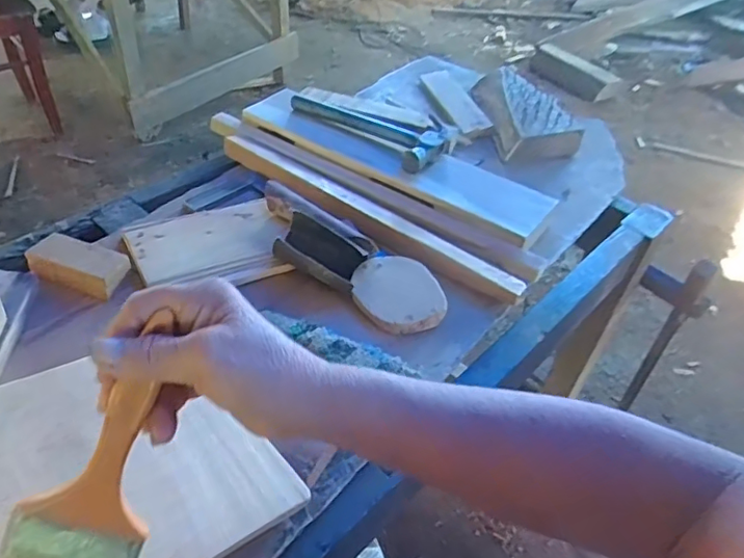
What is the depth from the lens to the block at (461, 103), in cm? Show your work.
Opposite edges: (429, 72), (479, 135)
Physical size parallel to the image plane: about 13.4 cm
Size in the image = sqrt((479 - 429)^2 + (135 - 72)^2) = 80 px
Focal length: about 600 px
Depth = focal length * physical size / size in the image = 600 * 13.4 / 80 = 100.5 cm
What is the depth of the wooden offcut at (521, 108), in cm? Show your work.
Opposite edges: (487, 74), (570, 157)
Physical size parallel to the image plane: about 18.9 cm
Size in the image = sqrt((570 - 487)^2 + (157 - 74)^2) = 117 px
Depth = focal length * physical size / size in the image = 600 * 18.9 / 117 = 96.9 cm
